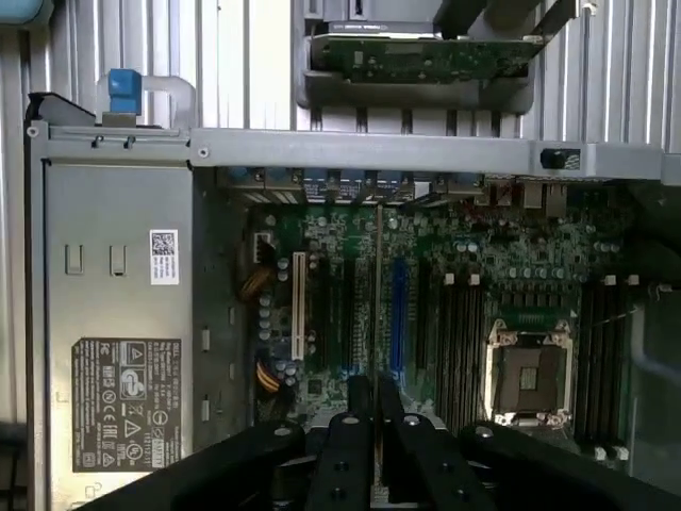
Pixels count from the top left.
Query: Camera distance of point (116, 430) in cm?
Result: 19.9 centimetres or so.
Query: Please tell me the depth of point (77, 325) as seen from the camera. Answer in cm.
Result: Roughly 19.3 centimetres from the viewpoint.
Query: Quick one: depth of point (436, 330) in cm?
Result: Roughly 35.2 centimetres from the viewpoint.
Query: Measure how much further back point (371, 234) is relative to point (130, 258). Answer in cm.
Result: Around 15.3 centimetres, I think.
